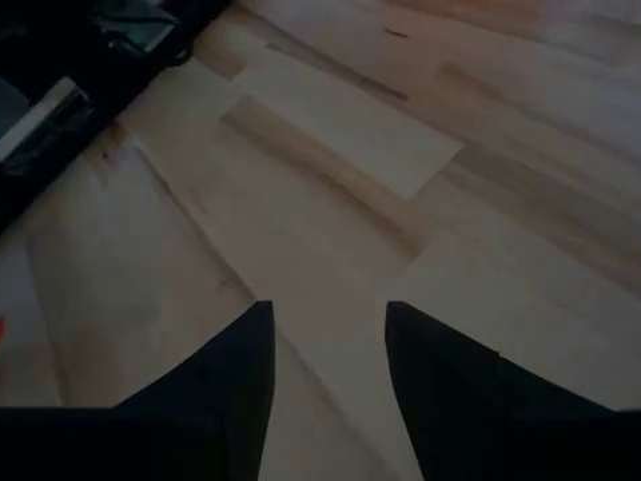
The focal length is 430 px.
Operator: camera to point (588, 50) distance pls
Robot: 22.6 centimeters
Operator: How far is point (580, 203) from me, looking through this camera?
Robot: 19.2 centimeters
Operator: Between point (601, 275) and point (588, 50), how far is it?
Robot: 12.4 centimeters
Operator: Tell me the distance between the camera and point (230, 27).
Robot: 39.4 centimeters
Operator: What's the 3D distance point (214, 82) to point (261, 445)?
Robot: 33.7 centimeters
Operator: Need the closer of point (601, 275) and point (214, 82) to the camera.
Robot: point (601, 275)
